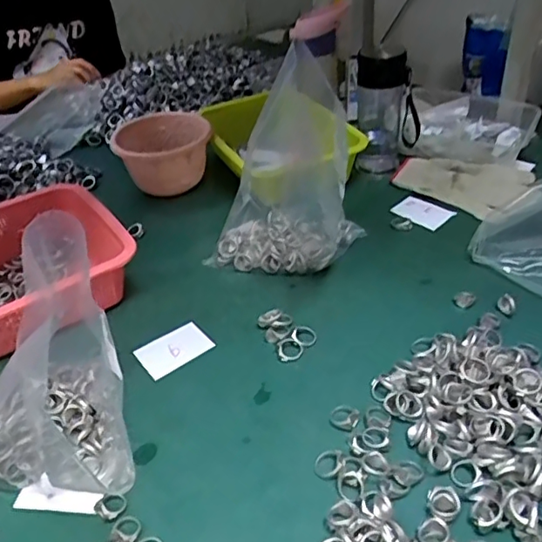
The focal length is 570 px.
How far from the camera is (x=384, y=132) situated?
0.930 m

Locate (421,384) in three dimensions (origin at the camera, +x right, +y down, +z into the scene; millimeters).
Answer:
(142, 107, 536)

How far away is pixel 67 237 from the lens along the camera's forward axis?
0.411m

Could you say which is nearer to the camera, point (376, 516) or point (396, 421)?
point (376, 516)

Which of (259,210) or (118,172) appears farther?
(118,172)

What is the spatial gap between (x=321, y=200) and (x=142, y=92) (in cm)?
59.5

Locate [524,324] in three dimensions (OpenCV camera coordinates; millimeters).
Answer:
(281, 60, 632)

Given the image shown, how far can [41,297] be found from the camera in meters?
0.454

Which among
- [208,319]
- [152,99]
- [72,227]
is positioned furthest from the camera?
[152,99]

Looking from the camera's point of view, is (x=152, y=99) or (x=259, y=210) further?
(x=152, y=99)

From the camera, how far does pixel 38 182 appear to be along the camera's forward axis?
0.907 m

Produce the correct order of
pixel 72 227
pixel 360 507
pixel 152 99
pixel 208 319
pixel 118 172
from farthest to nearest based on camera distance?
pixel 152 99
pixel 118 172
pixel 208 319
pixel 360 507
pixel 72 227

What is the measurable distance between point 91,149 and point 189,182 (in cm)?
31.3

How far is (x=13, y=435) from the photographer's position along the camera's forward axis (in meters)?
0.524

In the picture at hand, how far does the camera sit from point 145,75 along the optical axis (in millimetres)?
1141

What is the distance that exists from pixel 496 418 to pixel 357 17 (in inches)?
36.28

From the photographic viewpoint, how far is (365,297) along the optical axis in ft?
2.216

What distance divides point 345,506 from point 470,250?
0.375 m

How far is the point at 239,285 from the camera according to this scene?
704 millimetres

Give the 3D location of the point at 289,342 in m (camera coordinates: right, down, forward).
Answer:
(0.020, 0.076, 0.609)

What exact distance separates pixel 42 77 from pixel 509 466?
4.082ft

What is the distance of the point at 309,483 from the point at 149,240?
1.465 ft

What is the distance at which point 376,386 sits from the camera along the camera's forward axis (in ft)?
1.806
